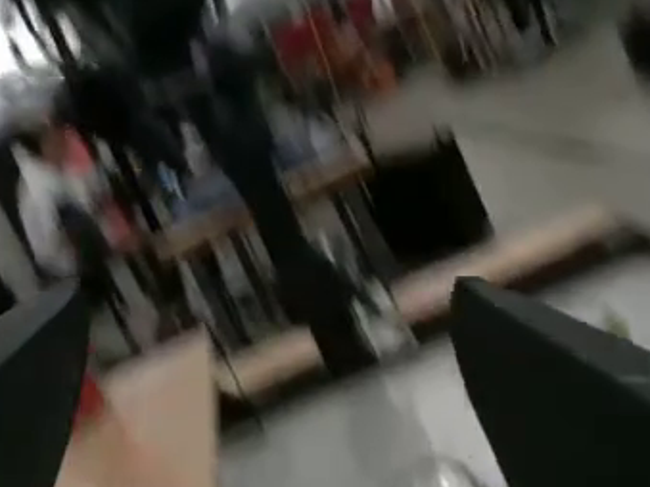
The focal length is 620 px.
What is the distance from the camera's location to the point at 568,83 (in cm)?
350.0

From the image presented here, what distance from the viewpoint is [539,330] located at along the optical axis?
94 millimetres

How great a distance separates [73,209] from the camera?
153.4 cm

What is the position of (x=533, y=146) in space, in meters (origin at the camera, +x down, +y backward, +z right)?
(-0.504, -3.395, 1.053)

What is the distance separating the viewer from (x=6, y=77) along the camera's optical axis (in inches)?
95.70

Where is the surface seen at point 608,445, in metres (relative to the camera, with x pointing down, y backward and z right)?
(0.024, -0.082, 0.033)

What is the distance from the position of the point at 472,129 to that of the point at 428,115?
257 millimetres

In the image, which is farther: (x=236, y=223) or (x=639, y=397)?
(x=236, y=223)

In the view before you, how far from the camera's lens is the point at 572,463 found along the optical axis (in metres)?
0.09

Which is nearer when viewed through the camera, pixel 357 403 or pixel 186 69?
pixel 186 69

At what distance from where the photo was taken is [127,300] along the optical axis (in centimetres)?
158.6

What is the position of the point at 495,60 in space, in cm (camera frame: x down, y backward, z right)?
(-96.5, -340.1, 87.7)

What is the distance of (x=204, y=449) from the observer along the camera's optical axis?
0.45 metres

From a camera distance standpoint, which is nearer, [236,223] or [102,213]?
[236,223]

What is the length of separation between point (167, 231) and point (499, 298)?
4.870ft

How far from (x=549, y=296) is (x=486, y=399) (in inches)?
26.28

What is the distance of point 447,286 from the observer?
0.81 meters

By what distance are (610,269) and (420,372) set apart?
0.24 m

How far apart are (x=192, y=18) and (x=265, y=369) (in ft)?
1.60

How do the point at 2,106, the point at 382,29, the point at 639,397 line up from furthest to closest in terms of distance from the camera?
1. the point at 382,29
2. the point at 2,106
3. the point at 639,397

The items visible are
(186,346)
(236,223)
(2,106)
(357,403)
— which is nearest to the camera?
(186,346)

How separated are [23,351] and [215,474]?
1.259 feet

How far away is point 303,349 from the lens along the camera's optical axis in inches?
32.05
